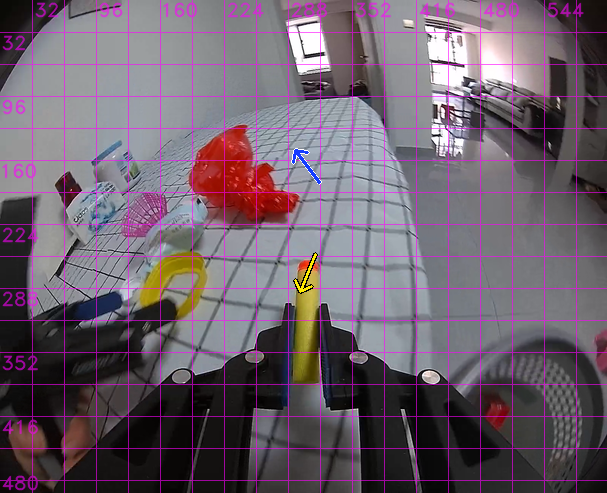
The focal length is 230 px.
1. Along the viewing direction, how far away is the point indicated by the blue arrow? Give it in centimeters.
39.6
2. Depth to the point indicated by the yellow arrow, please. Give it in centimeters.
12.3
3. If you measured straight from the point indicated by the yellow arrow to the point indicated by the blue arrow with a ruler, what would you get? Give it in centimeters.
34.8
